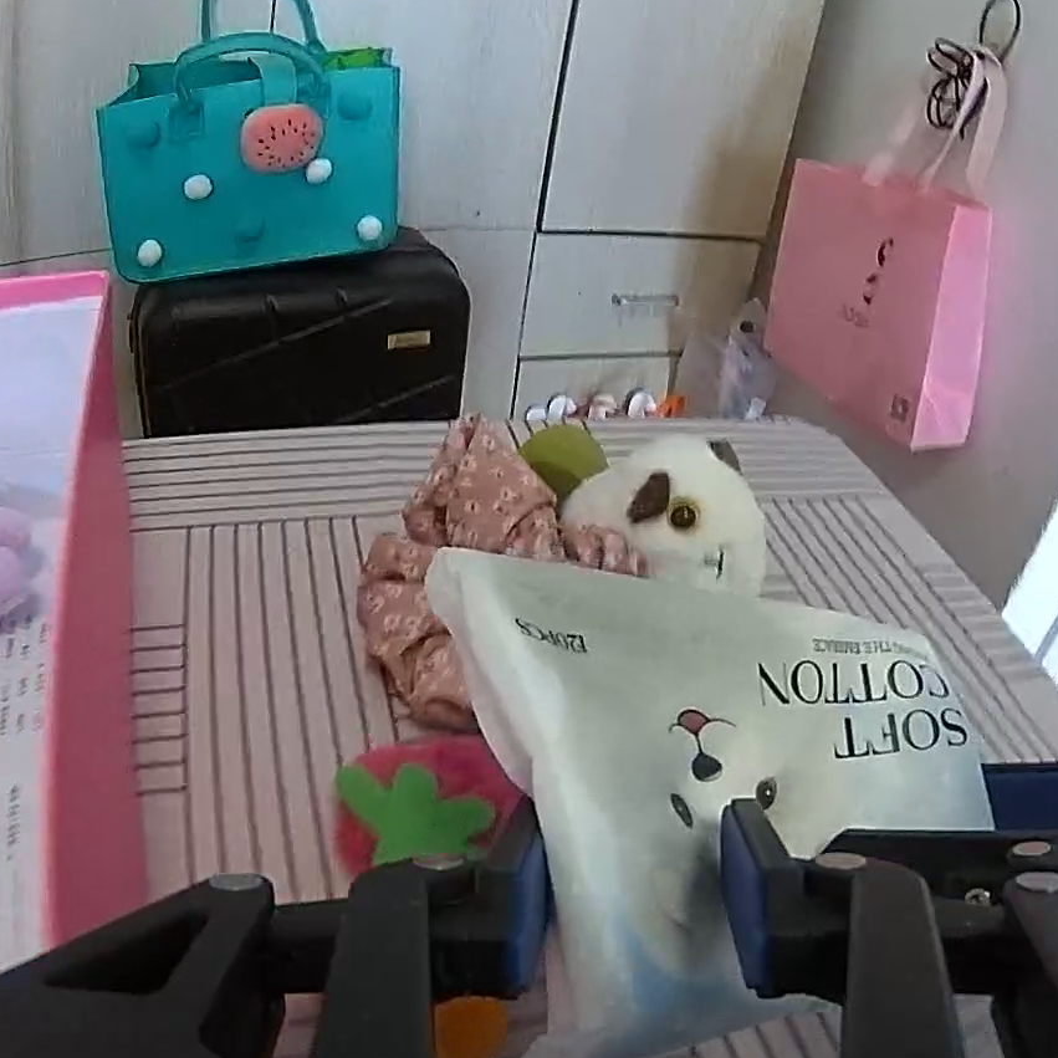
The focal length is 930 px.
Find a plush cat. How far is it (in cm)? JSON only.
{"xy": [678, 497], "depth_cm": 31.1}
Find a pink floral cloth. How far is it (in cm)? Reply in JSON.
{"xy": [478, 497], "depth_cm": 32.4}
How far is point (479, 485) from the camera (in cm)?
32.3
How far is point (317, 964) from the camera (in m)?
0.09
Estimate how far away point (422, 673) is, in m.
0.29
